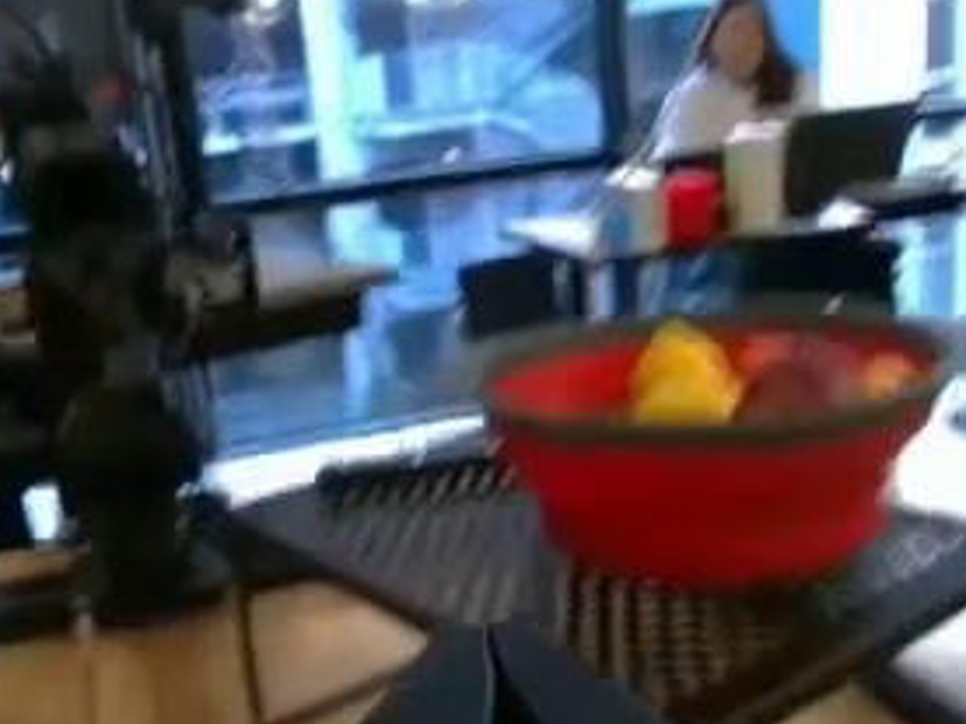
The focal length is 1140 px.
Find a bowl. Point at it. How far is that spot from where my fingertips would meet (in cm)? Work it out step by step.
Where the fingertips would meet: at (506, 663), depth: about 10.9 cm
Bowl: at (694, 505), depth: about 40.7 cm
Ahead = object depth - fingertip depth = 40.7 - 10.9 = 29.8 cm
Right of the fingertips: about 9.6 cm
Down from the fingertips: about -0.6 cm
Total distance = sqrt(ahead^2 + right^2 + down^2) = sqrt(29.8^2 + 9.6^2 + (-0.6)^2) = 31.3 cm
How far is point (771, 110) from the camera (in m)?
3.11
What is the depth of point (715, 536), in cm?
41.7
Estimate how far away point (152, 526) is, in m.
0.81
